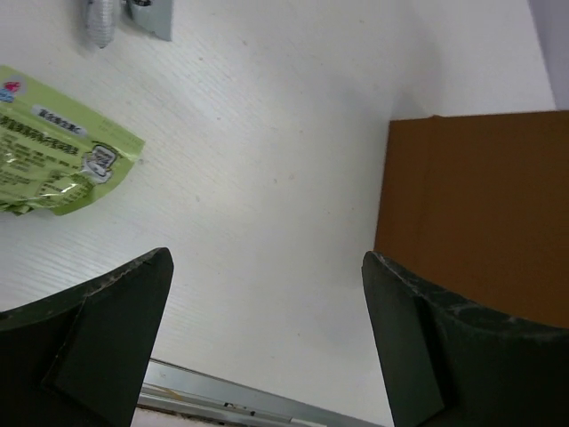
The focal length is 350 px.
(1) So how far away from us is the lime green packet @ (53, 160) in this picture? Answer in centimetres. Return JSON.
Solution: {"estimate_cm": 21.4}
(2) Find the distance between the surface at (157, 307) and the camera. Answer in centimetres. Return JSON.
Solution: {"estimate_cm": 13.3}
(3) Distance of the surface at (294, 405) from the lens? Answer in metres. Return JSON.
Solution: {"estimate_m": 0.409}
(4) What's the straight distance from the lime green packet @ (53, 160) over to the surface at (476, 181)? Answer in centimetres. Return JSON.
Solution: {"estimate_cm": 35.5}
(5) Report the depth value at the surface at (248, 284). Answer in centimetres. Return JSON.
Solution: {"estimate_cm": 33.7}
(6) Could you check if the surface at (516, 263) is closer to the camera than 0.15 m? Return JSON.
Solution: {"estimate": false}
